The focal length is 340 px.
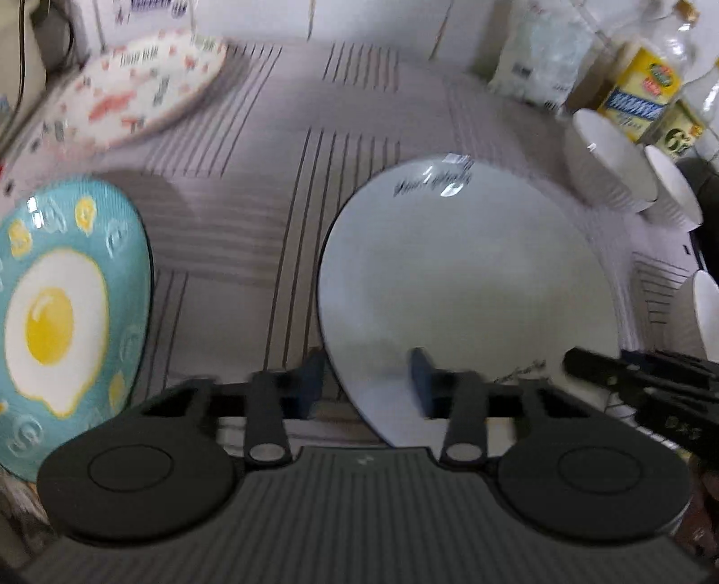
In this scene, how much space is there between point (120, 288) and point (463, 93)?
1.224 feet

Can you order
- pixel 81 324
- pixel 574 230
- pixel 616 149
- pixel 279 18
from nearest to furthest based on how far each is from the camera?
pixel 81 324, pixel 574 230, pixel 616 149, pixel 279 18

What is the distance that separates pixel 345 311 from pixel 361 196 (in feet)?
0.217

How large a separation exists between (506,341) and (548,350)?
0.096 ft

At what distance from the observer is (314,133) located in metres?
0.256

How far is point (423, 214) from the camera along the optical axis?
21.1 cm

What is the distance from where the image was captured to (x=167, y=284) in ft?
0.603

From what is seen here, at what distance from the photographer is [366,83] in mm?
301

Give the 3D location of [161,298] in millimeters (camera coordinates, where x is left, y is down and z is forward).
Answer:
(123, 12, 179)

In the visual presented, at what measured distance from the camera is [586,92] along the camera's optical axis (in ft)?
1.141

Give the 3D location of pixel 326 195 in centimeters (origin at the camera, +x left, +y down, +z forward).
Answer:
(2.6, -5.9, 23.1)

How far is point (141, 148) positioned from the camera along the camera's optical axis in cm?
22.5

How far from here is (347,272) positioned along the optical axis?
0.552 ft

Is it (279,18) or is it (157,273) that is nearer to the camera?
(157,273)

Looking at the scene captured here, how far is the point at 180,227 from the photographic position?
202mm

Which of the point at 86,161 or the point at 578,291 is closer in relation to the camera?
the point at 578,291

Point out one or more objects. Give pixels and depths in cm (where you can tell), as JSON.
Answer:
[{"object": "teal fried-egg plate", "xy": [67, 310]}, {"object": "pink-patterned plate", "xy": [144, 85], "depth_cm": 25.6}, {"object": "white plate", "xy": [463, 287], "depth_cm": 20.7}, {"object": "striped counter mat", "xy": [251, 188], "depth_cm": 22.4}]

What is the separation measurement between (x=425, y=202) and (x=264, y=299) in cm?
11.8
